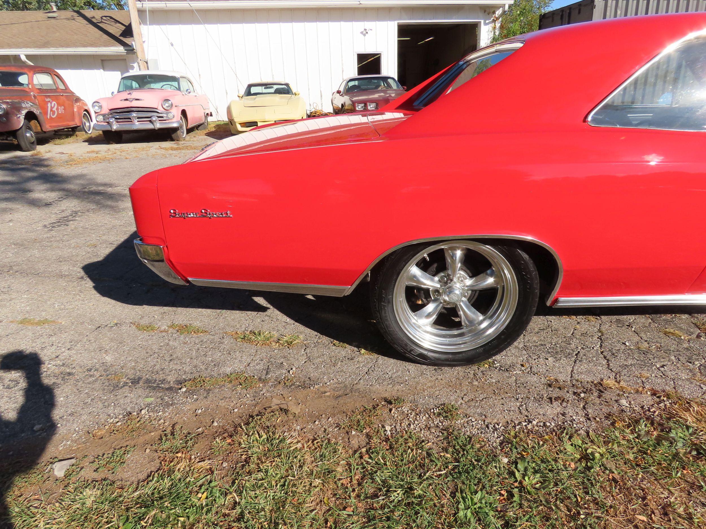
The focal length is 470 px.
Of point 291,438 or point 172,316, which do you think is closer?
point 291,438

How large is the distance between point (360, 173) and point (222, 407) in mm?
1281

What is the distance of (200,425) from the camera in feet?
6.95

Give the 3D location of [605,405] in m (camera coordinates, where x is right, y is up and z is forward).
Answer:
(1.18, -0.66, 2.20)

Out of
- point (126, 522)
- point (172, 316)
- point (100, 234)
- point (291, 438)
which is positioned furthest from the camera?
point (100, 234)

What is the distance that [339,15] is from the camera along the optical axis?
15461 mm

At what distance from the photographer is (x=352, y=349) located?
9.03 feet

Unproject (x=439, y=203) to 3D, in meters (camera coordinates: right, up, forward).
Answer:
(0.39, 0.28, 2.12)

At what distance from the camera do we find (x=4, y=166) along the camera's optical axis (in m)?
8.65

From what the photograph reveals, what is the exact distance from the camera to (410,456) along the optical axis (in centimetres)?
191

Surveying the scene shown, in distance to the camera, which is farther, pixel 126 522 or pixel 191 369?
pixel 191 369

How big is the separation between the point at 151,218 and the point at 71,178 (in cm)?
635

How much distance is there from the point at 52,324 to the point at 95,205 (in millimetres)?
3293

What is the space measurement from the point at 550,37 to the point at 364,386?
6.33 feet

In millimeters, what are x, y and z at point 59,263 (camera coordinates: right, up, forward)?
(-2570, 12, 4125)

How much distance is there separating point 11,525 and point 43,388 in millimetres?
913

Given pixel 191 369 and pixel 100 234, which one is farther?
pixel 100 234

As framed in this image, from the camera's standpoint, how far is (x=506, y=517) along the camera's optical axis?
1.63 metres

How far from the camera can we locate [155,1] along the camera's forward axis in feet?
47.0

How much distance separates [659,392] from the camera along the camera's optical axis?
7.47 feet

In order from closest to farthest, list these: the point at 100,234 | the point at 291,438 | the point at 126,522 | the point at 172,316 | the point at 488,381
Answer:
1. the point at 126,522
2. the point at 291,438
3. the point at 488,381
4. the point at 172,316
5. the point at 100,234

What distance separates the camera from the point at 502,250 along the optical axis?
7.54 feet

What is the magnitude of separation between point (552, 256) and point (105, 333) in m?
2.66
